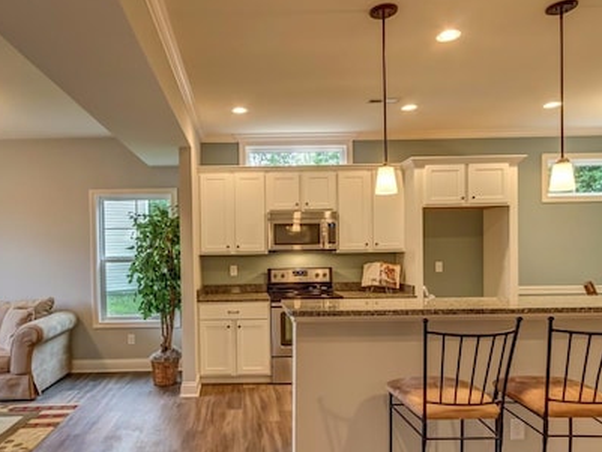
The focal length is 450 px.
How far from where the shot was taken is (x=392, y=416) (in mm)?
2586

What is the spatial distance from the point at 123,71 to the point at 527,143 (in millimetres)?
4820

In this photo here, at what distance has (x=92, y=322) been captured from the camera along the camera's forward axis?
4.99 meters

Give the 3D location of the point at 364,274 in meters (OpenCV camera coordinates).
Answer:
(0.71, 0.58, 5.39)

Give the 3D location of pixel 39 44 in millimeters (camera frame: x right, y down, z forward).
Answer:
(-1277, -883, 2105)

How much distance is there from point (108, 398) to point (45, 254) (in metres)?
1.99

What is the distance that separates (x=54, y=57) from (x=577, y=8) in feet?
9.64

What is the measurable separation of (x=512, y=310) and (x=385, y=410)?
2.91 feet

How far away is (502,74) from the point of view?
3885 mm

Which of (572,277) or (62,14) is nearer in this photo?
(62,14)

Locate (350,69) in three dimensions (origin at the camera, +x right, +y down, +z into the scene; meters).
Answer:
(0.35, -1.18, 3.61)

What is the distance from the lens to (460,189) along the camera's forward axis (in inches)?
195

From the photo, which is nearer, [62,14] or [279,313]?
[62,14]

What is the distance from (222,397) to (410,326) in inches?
92.6

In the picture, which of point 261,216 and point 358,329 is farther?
point 261,216

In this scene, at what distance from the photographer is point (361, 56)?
336 cm

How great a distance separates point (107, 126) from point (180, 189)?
39.8 inches

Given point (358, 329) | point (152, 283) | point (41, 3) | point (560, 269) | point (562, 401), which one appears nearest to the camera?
point (41, 3)

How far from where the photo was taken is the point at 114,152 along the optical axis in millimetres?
5163

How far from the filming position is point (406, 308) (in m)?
2.48

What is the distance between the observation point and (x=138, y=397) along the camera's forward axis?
13.6 feet

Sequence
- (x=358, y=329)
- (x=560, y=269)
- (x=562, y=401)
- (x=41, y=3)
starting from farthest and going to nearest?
(x=560, y=269) > (x=358, y=329) > (x=562, y=401) > (x=41, y=3)

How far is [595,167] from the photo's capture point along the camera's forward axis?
19.1ft
